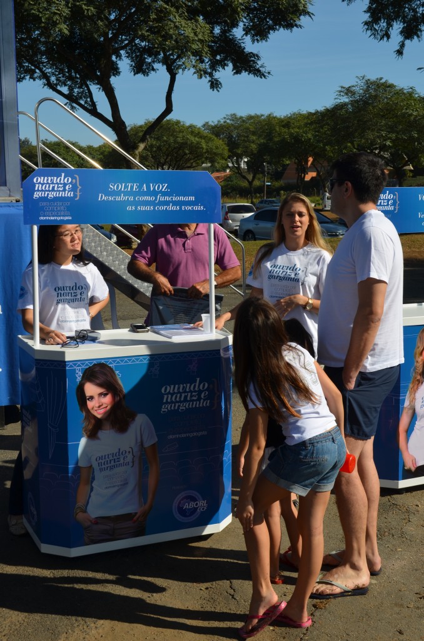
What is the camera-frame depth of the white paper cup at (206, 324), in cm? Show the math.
Opposite edges: (205, 313), (206, 332)
Actual span across the line of sight ≈ 10.9 cm
Apparent span = sqrt((206 - 205)^2 + (332 - 313)^2) = 19 px
Focal length ≈ 670 px
Distance = focal length * actual span / apparent span = 670 * 10.9 / 19 = 384.4 cm
